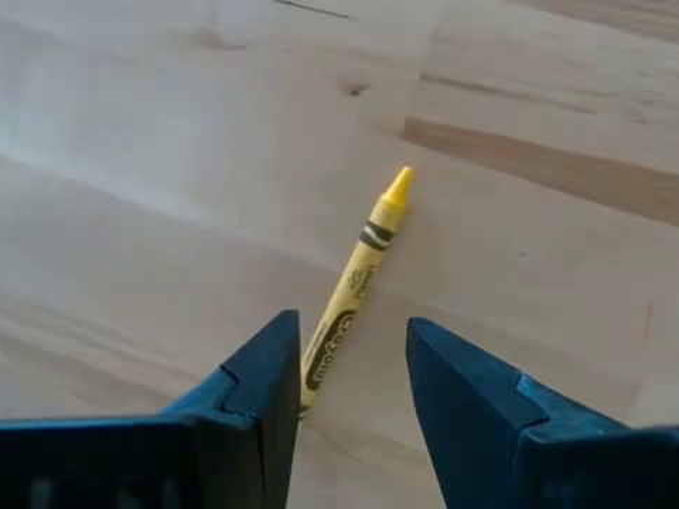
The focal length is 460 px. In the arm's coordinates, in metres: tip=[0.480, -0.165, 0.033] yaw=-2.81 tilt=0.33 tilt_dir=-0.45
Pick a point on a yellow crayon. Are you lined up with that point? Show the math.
Yellow crayon: pixel (385, 219)
Going straight down, the gripper lands at: (382, 300)
Gap right in the picture ≈ 0.001 m
Gap up in the picture ≈ 0.025 m
Picture right, in the arm's axes = (cos(yaw), sin(yaw)) = (cos(-2.81), sin(-2.81)) = (-0.946, -0.326)
Picture up, in the arm's axes = (-sin(yaw), cos(yaw)) = (0.326, -0.946)
Move = gap right × picture right + gap up × picture up = 0.001 × (-0.946, -0.326) + 0.025 × (0.326, -0.946) = (0.007, -0.024) m
Target = tip + move = (0.480, -0.165) + (0.007, -0.024) = (0.487, -0.189) m
Distance to move = √(0.007² + (-0.024)²) = 0.025 m
Lined up (within 0.02 m)? 0.025 ≥ 0.02, so no
